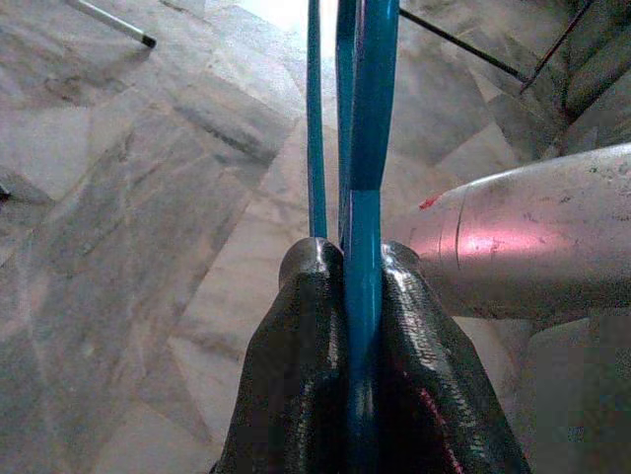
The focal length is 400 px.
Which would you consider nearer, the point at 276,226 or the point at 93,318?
the point at 93,318

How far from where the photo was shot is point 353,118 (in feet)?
0.219

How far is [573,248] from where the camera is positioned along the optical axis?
206 millimetres

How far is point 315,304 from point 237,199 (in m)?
0.803

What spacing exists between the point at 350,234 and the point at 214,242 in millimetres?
749

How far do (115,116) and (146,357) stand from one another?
516 millimetres

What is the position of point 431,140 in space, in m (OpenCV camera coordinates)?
(0.304, -0.254, 1.084)

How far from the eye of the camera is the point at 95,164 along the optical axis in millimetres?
794

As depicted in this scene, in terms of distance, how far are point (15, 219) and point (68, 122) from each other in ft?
0.759

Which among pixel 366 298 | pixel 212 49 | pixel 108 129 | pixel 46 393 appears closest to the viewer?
pixel 366 298

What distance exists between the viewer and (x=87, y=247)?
28.36 inches

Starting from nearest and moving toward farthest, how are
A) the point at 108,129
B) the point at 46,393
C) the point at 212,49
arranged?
the point at 46,393 → the point at 108,129 → the point at 212,49

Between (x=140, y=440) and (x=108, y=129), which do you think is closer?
(x=140, y=440)

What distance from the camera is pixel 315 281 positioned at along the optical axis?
69 mm

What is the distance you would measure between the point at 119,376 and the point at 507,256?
0.636m

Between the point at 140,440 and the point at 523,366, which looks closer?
the point at 140,440

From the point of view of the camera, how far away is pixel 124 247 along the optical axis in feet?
2.420

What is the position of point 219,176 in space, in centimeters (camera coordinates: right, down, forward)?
(-21.3, -12.5, 85.7)

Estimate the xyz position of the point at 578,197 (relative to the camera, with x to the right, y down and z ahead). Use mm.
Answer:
(134, -19, 206)

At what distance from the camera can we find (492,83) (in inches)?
50.18

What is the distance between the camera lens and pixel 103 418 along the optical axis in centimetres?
61.4

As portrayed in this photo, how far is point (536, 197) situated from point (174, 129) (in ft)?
2.668

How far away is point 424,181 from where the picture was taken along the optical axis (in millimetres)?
1012
